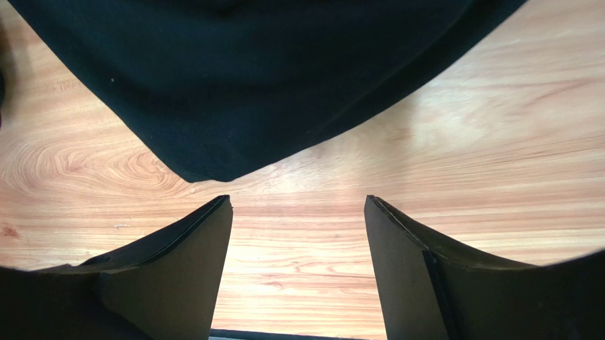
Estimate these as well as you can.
What is the distance between the camera and point (238, 271)? Answer in m. Leave out the unit.
0.243
What is the distance between the camera and point (70, 190)? Answer in m. Leave out the unit.
0.245
What is the distance between the camera and point (339, 18)? Answer in m. Leave out the unit.
0.142
What is the distance between the camera and point (120, 319)? Answer in m. Leave out the unit.
0.061
What is the distance between the camera and point (366, 15)? Answer in m. Leave out the unit.
0.140
What is the distance between the camera and point (288, 59)? Answer in m. Leave out the unit.
0.155
